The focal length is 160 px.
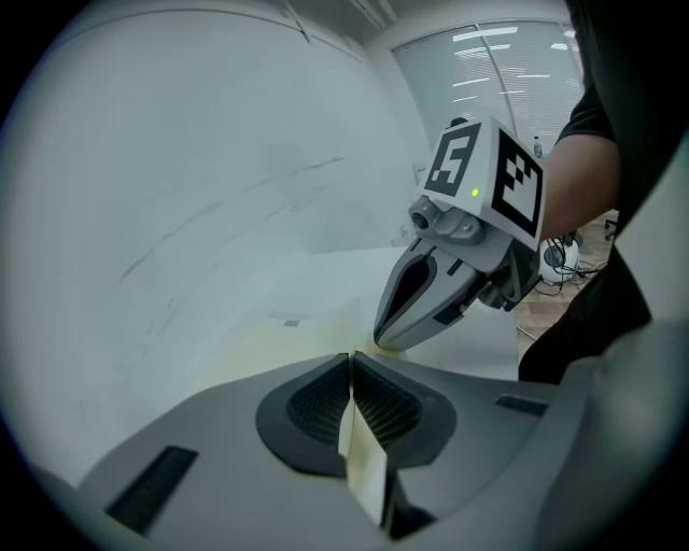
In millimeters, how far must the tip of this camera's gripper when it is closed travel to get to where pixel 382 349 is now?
45

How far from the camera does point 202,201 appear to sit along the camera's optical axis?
1.127 ft

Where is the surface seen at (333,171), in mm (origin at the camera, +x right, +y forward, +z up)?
(-69, 740, 518)

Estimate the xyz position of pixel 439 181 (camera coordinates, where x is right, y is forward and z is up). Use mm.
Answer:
(68, 100, 68)

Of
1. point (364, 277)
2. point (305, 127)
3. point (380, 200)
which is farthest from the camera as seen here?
point (380, 200)

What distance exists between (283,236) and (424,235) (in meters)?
0.52

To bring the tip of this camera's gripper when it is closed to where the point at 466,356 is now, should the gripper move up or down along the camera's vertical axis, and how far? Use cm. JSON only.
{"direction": "down", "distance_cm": 5.6}

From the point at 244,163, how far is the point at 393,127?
1.86 metres

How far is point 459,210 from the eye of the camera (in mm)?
98

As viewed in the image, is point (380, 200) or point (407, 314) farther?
point (380, 200)

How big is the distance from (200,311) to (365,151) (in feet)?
4.15

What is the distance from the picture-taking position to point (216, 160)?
0.35 metres

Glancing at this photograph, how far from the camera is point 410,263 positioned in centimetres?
15.3

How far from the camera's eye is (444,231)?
4.22 inches

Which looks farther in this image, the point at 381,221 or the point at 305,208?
the point at 381,221

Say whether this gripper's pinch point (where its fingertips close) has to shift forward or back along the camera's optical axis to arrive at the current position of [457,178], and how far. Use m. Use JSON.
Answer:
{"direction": "back", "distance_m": 0.028}

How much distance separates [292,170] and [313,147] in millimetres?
200

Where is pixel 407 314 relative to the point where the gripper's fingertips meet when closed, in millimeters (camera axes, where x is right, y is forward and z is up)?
(41, 14, 21)

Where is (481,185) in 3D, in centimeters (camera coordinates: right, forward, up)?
(7.0, 6.4, 4.6)

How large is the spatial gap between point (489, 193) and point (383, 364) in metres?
0.11

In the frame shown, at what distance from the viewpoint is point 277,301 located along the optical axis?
1.437 ft

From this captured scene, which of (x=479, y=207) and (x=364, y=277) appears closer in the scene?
(x=479, y=207)

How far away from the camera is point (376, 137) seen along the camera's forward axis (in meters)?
1.10

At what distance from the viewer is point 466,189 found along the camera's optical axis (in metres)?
0.07

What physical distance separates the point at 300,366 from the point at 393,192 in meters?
1.54

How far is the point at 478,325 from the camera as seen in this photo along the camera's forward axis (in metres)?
0.19

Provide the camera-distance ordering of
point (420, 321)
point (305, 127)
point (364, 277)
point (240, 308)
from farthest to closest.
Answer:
point (305, 127) → point (240, 308) → point (364, 277) → point (420, 321)
